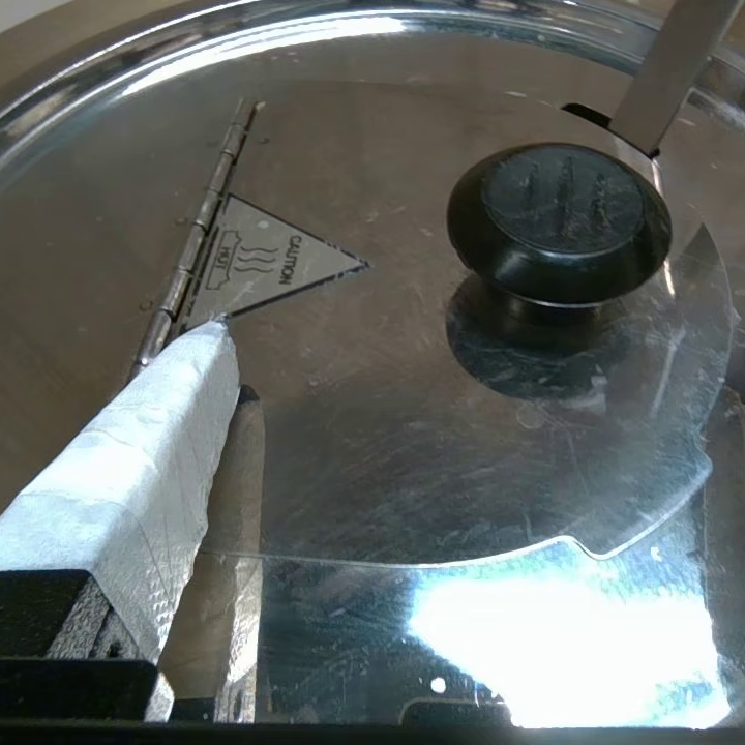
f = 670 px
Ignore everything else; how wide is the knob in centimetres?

Something like 4 centimetres.

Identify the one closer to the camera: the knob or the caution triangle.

The knob sits closer.

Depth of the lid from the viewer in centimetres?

It's roughly 13 centimetres from the lens.

